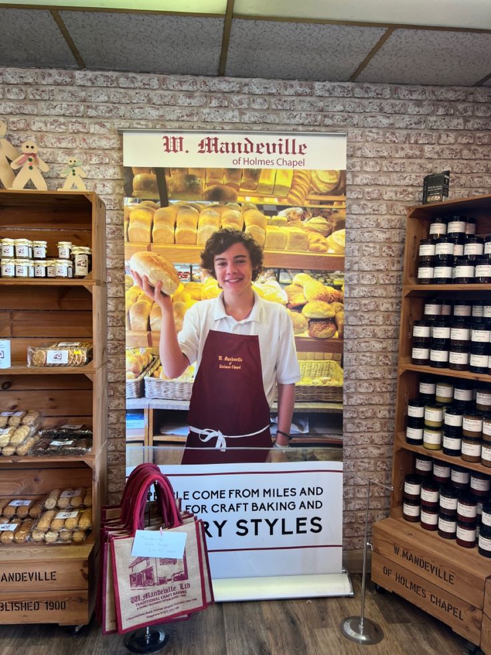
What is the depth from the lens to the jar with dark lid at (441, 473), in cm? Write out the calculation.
Edge pixels: (441, 461), (441, 484)
True span parallel to the image plane ≈ 11.1 cm
Span in pixels = 484 - 461 = 23 px
Focal length ≈ 480 px
Depth = focal length · true span / span in pixels = 480 · 11.1 / 23 = 231.7 cm
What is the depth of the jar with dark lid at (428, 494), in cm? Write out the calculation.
Edge pixels: (430, 480), (430, 508)
True span parallel to the image plane ≈ 13.4 cm
Span in pixels = 508 - 480 = 28 px
Depth = focal length · true span / span in pixels = 480 · 13.4 / 28 = 229.7 cm
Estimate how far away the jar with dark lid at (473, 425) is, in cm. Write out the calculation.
Edge pixels: (472, 411), (472, 438)
True span parallel to the image plane ≈ 12.0 cm
Span in pixels = 438 - 411 = 27 px
Depth = focal length · true span / span in pixels = 480 · 12.0 / 27 = 213.3 cm
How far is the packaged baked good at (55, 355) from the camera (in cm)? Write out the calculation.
Edge pixels: (27, 354), (91, 354)
True span parallel to the image plane ≈ 29.3 cm
Span in pixels = 91 - 27 = 64 px
Depth = focal length · true span / span in pixels = 480 · 29.3 / 64 = 219.8 cm
